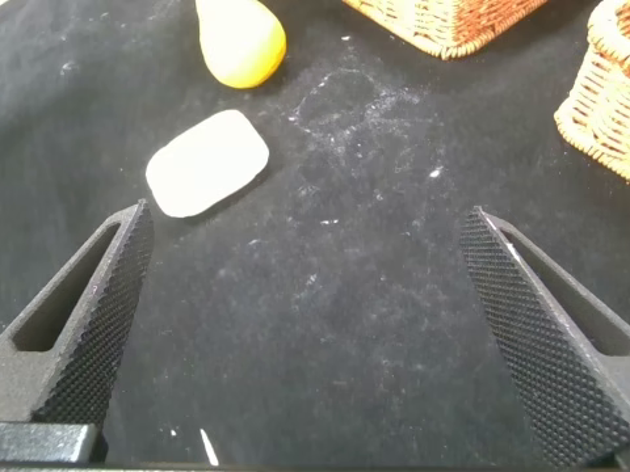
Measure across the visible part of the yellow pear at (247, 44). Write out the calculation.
Actual size: about 6.8 cm
Opposite edges: (201, 44), (285, 44)
Size in pixels = 285 - 201 = 84 px
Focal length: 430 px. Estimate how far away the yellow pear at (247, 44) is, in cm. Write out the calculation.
Distance from the camera = focal length * actual size / size in pixels = 430 * 6.8 / 84 = 34.8 cm
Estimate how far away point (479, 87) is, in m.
0.29
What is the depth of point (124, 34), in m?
0.47
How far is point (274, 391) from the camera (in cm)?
23.1
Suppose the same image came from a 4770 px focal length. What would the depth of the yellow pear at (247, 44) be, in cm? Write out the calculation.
Distance from the camera = focal length * actual size / size in pixels = 4770 * 6.8 / 84 = 386.1 cm
